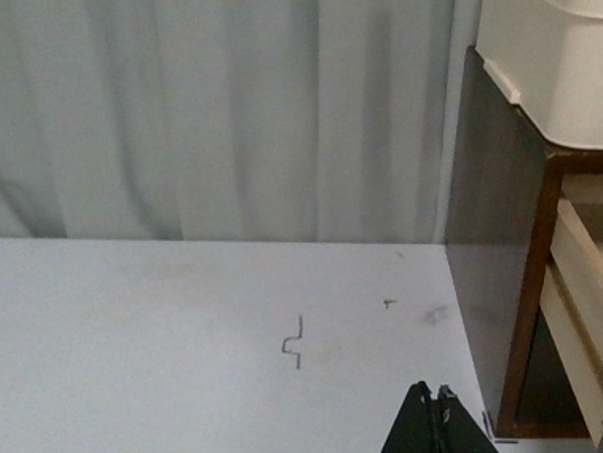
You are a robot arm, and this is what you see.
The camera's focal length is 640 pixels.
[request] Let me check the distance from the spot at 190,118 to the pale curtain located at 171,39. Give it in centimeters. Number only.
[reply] 7.5
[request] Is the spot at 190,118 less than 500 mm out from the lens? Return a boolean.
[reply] False
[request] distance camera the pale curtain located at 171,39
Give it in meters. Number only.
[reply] 0.582
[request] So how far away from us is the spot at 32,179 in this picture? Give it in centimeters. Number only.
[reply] 67.9
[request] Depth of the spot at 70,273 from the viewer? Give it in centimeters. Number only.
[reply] 65.1
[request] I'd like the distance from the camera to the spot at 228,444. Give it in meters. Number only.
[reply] 0.445
